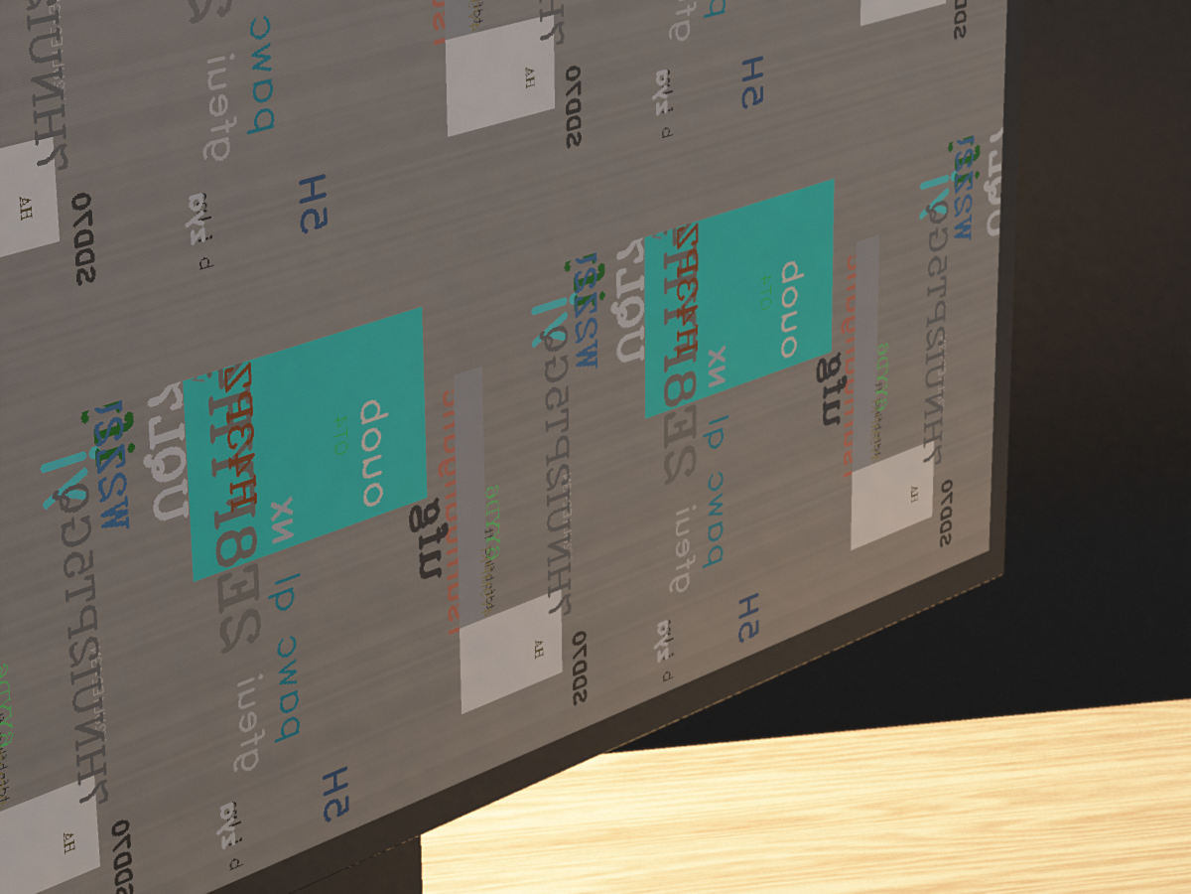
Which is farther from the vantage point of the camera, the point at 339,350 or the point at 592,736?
the point at 592,736

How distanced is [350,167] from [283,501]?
0.289 ft

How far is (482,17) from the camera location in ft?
3.003

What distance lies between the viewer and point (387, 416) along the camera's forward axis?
92.6cm

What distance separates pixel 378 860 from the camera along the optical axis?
980mm

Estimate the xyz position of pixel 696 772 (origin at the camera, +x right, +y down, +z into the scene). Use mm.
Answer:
(38, 123, 1318)

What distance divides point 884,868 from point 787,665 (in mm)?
191

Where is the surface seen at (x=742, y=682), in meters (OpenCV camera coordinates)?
(0.045, 0.072, 1.063)

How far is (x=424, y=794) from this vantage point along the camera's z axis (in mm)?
972

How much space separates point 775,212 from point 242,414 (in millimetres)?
203

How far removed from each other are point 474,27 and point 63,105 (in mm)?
134

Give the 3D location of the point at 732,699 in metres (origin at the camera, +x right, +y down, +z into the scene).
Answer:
(0.063, 0.115, 1.597)

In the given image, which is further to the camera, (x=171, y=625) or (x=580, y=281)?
(x=580, y=281)

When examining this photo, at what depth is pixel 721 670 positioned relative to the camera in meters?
1.054

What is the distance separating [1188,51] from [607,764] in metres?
0.440

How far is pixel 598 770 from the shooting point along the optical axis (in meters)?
1.321

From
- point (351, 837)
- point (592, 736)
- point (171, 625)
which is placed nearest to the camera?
point (171, 625)

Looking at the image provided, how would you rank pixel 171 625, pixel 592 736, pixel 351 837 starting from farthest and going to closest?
1. pixel 592 736
2. pixel 351 837
3. pixel 171 625

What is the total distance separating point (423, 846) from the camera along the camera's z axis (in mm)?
1263

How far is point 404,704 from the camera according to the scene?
37.68 inches

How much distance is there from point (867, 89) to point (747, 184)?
0.183 ft

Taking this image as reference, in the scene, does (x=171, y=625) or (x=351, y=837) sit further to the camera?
(x=351, y=837)

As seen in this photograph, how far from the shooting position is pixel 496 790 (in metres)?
0.994
